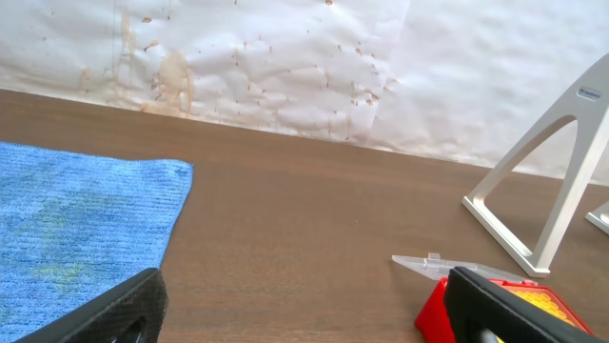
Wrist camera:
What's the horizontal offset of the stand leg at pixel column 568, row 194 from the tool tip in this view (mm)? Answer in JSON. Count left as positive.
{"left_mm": -312}
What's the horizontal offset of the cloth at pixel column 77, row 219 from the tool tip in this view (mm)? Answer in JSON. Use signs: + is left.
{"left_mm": 237}
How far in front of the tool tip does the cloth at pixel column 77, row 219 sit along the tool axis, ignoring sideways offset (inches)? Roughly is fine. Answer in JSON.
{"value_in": 7}
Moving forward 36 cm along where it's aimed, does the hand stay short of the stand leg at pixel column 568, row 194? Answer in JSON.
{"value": false}
